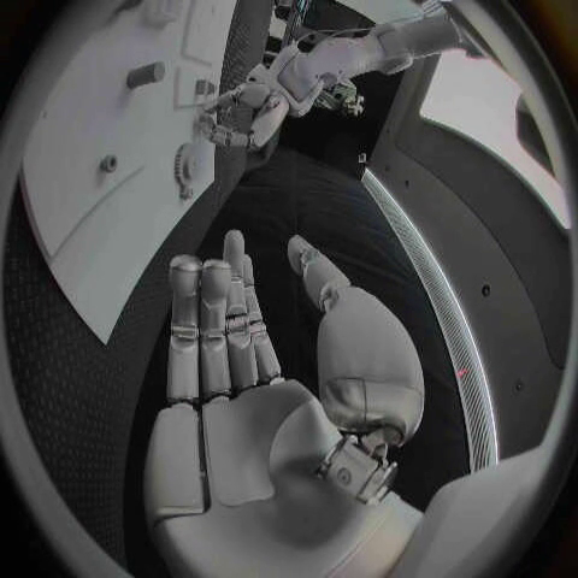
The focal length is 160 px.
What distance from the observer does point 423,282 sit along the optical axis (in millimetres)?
1117

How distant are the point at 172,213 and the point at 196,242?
14.3cm

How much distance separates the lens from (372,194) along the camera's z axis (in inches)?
73.37

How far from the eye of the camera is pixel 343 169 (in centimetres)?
209.0

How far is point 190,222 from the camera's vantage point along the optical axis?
1.027ft

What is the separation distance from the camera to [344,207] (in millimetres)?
1418

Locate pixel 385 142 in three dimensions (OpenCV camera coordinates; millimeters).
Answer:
(1364, -1562, 1592)

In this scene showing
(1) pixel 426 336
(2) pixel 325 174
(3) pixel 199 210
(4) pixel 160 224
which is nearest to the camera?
(4) pixel 160 224

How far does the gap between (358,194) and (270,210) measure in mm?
1226

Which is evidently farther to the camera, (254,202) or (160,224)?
(254,202)

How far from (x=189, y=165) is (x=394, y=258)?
1.480m

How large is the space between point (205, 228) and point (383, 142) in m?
2.489

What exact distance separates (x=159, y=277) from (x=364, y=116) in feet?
8.667

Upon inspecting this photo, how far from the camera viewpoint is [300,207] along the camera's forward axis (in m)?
1.226

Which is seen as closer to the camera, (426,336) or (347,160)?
(426,336)

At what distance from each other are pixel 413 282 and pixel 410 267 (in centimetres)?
14.6

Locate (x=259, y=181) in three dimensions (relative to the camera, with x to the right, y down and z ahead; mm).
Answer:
(-219, -768, 1333)

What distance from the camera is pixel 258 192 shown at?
122.8 centimetres

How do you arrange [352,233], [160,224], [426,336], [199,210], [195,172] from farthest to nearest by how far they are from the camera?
[352,233] > [426,336] > [199,210] > [195,172] > [160,224]

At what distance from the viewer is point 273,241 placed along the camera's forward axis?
970 millimetres

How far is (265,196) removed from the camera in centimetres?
120.9

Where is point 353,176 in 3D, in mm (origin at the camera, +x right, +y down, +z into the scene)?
(1030, -1331, 2079)

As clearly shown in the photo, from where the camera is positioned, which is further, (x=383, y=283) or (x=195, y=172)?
(x=383, y=283)
